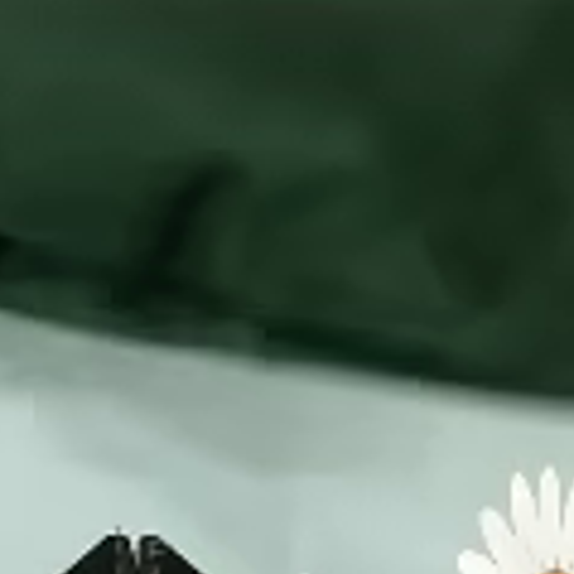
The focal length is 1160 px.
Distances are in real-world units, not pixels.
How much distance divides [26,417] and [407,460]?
15.2 cm

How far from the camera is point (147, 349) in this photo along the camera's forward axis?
35.3cm

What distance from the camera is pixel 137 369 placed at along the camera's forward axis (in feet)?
1.15

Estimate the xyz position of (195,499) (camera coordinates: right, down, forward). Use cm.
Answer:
(-2.8, 6.7, 36.0)

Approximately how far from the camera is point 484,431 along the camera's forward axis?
445 millimetres

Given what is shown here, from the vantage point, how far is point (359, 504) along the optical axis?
1.322 feet

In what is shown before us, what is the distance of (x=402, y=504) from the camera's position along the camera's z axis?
1.364 ft

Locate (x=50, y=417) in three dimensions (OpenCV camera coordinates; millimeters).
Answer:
(-68, 37, 330)

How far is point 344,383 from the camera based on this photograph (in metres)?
0.40

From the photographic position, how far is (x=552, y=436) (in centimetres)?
46.9

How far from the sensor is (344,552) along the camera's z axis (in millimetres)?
397

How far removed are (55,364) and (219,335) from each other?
61 mm

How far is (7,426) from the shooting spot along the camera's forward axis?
0.32 m

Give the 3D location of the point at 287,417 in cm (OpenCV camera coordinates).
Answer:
(0.0, 4.3, 38.6)
